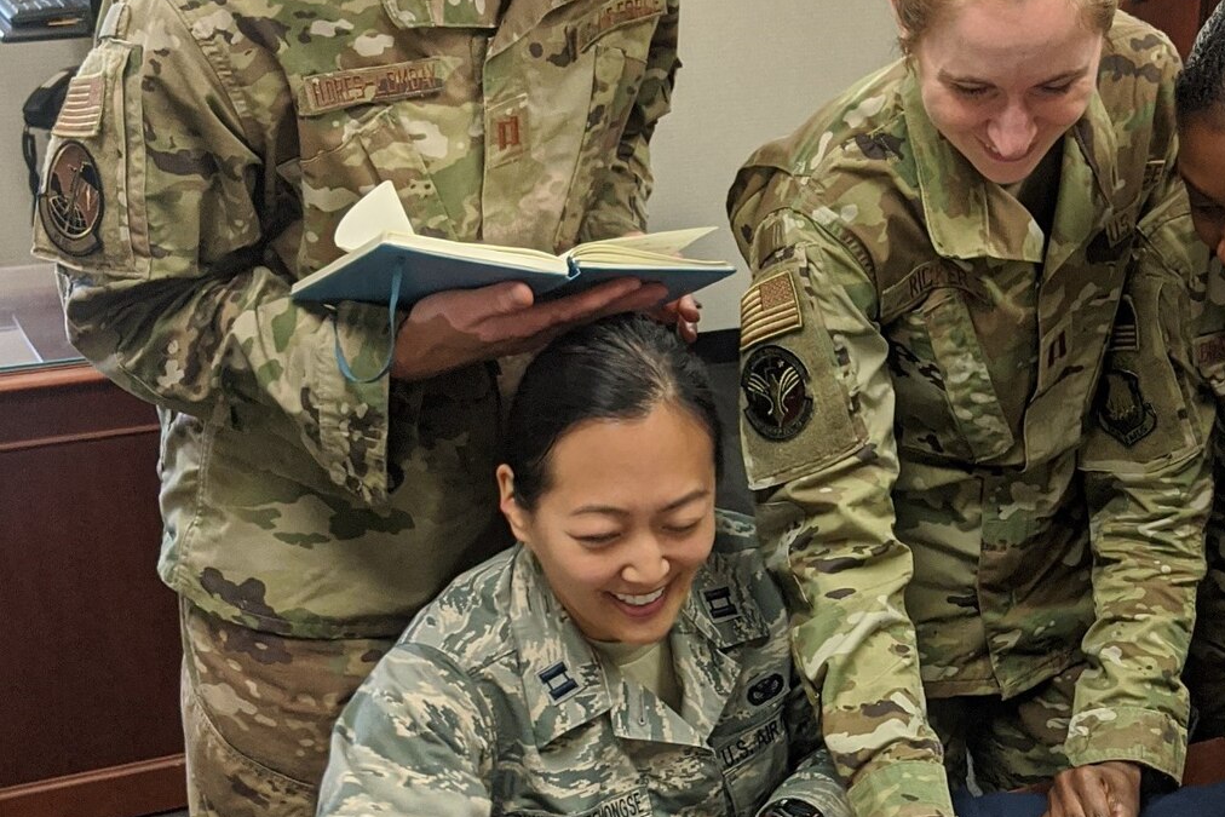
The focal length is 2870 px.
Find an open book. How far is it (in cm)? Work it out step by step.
Pixel: (467, 265)
Edge pixels: (298, 280), (729, 265)
Apparent size = √((729 - 298)² + (280 - 265)²) = 431 px
Real size ≈ 27.8 cm
Depth = focal length × real size / apparent size = 2870 × 27.8 / 431 = 185.1 cm
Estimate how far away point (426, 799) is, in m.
1.807
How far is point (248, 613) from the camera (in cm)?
209.8
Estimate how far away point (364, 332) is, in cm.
192.4
